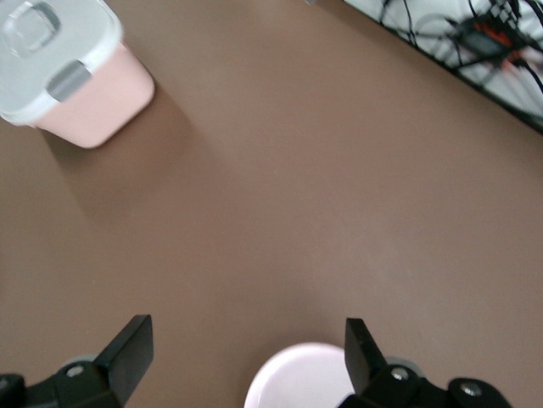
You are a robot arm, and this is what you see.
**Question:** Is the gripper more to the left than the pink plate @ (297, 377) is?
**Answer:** Yep.

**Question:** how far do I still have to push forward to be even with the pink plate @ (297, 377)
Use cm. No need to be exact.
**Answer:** For the fingertips to be even with the pink plate @ (297, 377), the arm must advance 23 cm.

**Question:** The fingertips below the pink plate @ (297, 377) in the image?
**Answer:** Nope.

